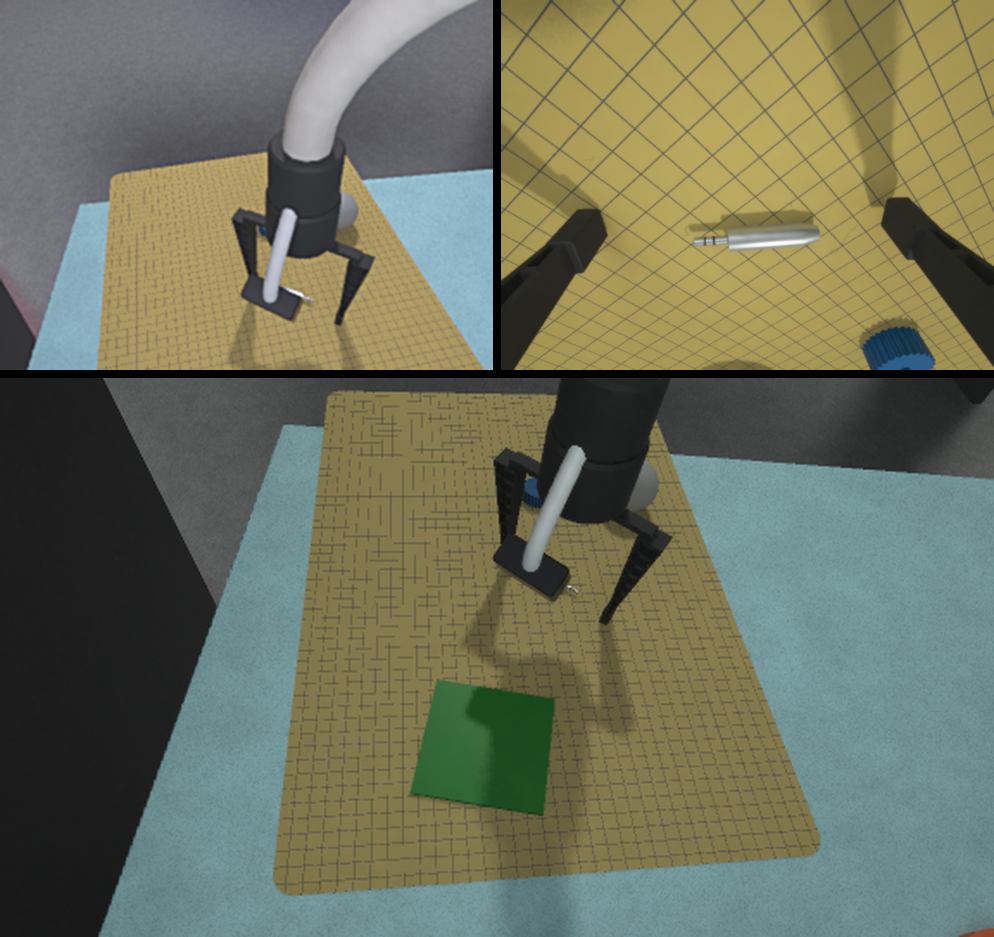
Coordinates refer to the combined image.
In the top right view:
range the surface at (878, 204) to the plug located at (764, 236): 49 mm.
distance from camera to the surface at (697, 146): 94 mm.
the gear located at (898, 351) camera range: 151 mm.
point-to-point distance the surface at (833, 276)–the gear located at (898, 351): 64 mm.
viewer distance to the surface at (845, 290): 140 mm.
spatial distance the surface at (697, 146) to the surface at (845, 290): 104 mm.
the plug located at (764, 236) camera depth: 106 mm.
